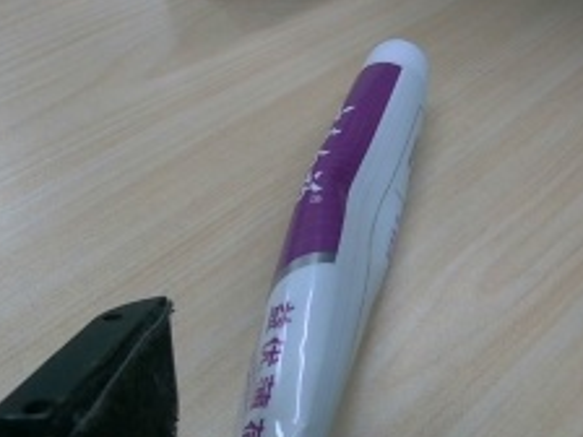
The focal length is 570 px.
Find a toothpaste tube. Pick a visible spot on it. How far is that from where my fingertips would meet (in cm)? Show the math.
Where the fingertips would meet: at (394, 318), depth ≈ 11.2 cm
Toothpaste tube: at (334, 274), depth ≈ 14.7 cm
Forward = object depth - fingertip depth = 14.7 - 11.2 = 3.5 cm
Right of the fingertips ≈ -1.2 cm
Down from the fingertips ≈ -0.9 cm
Straight-line distance = √(forward² + right² + down²) = √(3.5² + (-1.2)² + (-0.9)²) = 3.8 cm
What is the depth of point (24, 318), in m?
0.169
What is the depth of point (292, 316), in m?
0.137
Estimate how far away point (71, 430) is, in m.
0.064
